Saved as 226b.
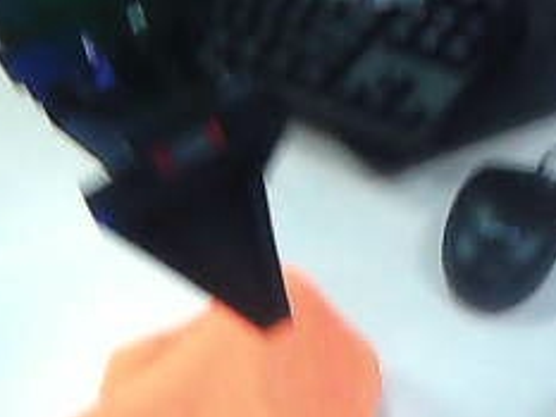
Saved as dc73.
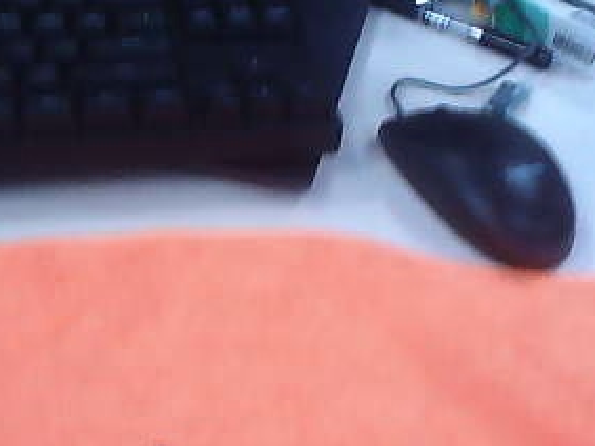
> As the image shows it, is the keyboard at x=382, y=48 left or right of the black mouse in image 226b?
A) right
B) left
B
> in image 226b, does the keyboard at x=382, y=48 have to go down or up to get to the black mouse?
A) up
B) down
B
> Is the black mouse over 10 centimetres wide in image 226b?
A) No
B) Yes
A
